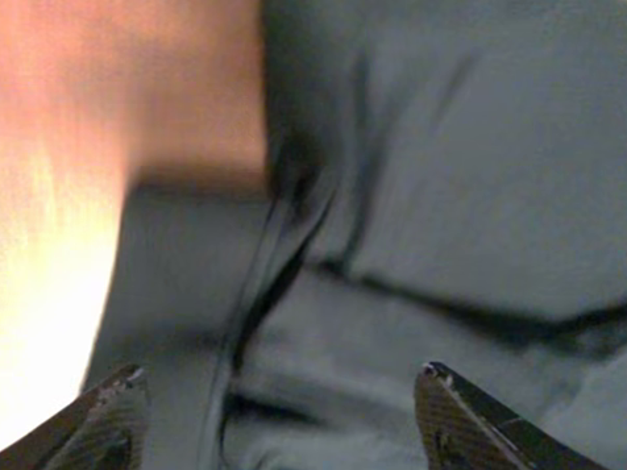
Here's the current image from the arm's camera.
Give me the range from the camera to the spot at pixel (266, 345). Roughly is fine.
roughly 21cm
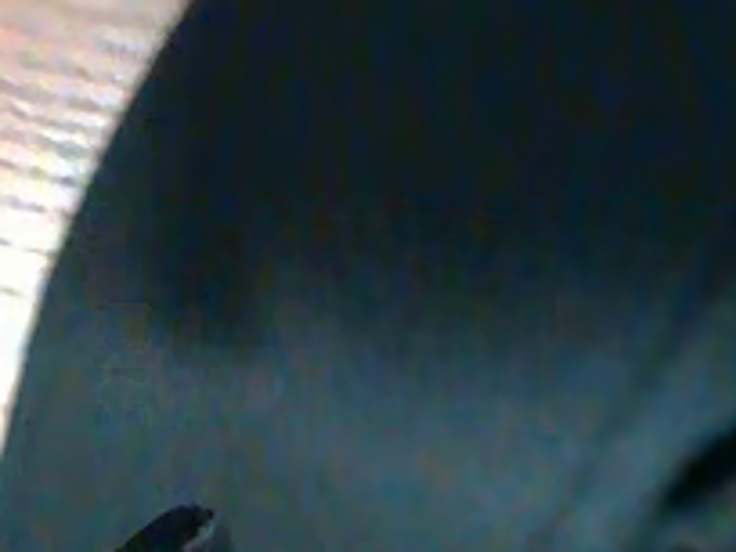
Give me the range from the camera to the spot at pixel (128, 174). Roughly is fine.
roughly 13cm
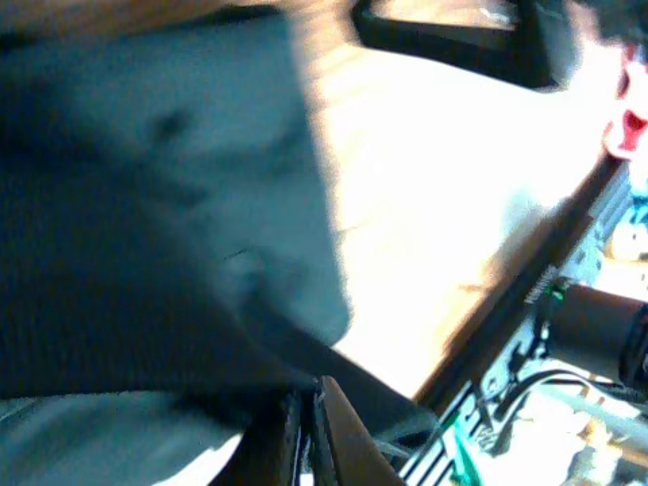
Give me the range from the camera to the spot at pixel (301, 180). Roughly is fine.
roughly 21cm
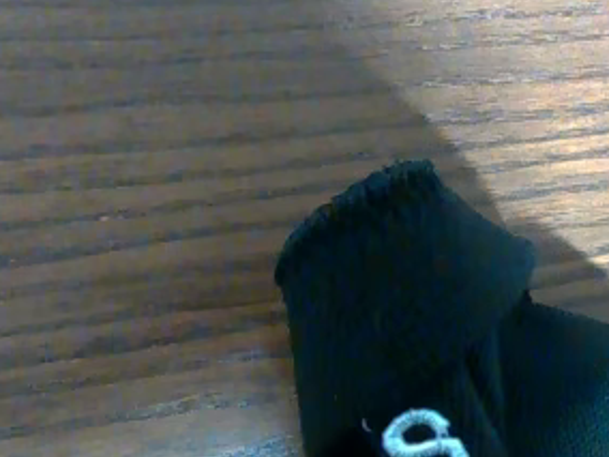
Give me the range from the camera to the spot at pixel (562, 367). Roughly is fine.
roughly 12cm
